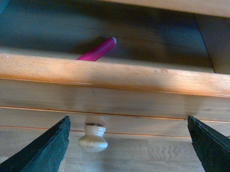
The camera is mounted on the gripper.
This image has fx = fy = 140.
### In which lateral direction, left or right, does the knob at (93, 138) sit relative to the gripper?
left

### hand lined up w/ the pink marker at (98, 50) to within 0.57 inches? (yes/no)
no

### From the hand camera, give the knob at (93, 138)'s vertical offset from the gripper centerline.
0.7 inches down

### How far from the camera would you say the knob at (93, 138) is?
4.3 inches

